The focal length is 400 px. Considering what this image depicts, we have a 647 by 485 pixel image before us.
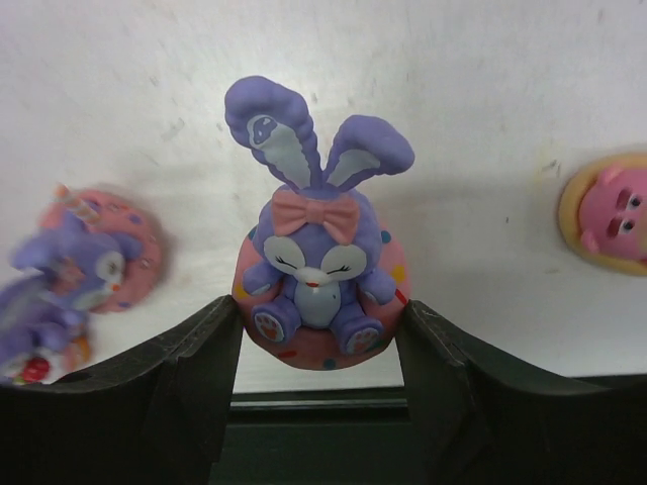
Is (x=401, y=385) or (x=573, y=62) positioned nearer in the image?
(x=573, y=62)

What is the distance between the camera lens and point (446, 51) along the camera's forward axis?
0.571ft

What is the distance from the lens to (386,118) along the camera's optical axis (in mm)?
182

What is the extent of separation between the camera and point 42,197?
208 millimetres

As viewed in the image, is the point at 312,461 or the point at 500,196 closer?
the point at 500,196

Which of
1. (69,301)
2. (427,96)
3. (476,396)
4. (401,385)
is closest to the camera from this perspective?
(476,396)

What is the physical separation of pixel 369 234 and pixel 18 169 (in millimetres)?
200

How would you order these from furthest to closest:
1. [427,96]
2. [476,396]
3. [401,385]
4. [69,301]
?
[401,385], [427,96], [69,301], [476,396]

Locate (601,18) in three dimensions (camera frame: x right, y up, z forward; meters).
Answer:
(0.117, 0.093, 0.165)

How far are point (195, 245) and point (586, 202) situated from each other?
7.08 inches

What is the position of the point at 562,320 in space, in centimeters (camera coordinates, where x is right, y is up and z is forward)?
(11.7, -3.9, 19.1)

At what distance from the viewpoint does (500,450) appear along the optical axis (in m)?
0.07

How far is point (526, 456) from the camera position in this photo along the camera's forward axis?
0.06m

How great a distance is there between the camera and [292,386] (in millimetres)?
214

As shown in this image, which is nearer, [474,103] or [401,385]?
[474,103]

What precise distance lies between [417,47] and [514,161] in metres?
0.07

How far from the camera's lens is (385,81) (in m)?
0.18

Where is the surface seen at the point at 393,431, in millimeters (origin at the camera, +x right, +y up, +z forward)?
(39, -102, 211)

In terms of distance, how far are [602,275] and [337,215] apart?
6.02 inches

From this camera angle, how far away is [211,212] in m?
0.20

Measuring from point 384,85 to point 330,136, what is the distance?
0.110ft

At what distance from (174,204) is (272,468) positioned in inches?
6.13

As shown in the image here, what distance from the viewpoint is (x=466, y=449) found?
80mm
